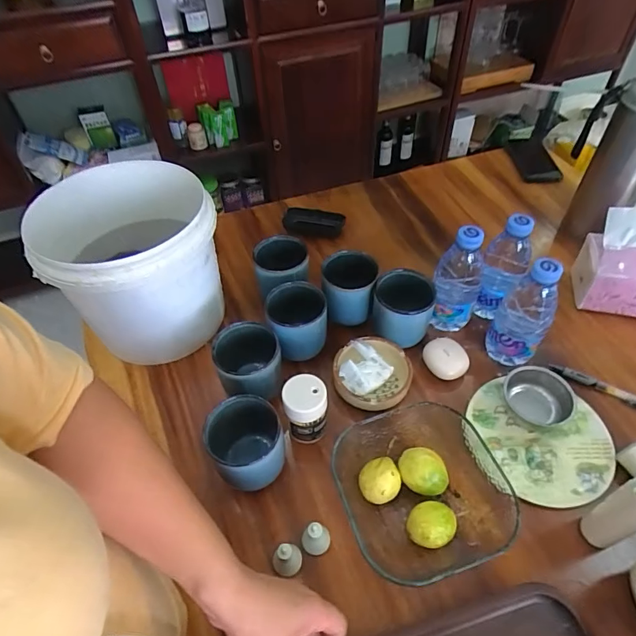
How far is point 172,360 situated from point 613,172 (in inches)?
28.84

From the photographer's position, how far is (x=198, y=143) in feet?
5.473

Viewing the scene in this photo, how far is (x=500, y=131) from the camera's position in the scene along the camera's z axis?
2.154m

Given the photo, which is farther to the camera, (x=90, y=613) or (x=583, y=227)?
(x=583, y=227)

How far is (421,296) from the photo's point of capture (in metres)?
0.587

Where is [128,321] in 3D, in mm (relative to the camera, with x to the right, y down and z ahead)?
(-232, 5, 532)

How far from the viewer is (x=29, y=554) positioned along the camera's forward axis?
0.187 meters

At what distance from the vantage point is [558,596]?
406mm

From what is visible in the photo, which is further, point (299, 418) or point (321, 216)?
point (321, 216)

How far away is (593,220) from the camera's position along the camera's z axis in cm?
73.0

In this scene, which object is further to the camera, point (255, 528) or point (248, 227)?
point (248, 227)

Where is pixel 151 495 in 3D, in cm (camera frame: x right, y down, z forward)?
(-12.8, 13.6, 33.4)

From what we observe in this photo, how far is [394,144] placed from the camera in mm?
2059

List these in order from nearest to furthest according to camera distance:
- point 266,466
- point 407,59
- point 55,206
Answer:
point 266,466
point 55,206
point 407,59

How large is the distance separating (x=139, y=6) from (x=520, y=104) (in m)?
1.603

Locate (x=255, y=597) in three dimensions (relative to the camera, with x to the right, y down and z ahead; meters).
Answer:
(-0.048, 0.213, 0.332)

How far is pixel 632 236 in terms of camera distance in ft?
1.958

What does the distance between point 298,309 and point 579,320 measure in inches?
17.05

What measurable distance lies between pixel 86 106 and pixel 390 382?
5.428ft

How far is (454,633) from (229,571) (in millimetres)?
216

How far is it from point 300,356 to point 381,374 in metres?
0.114

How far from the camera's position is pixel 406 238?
2.613ft

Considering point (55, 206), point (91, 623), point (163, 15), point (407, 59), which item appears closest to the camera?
point (91, 623)
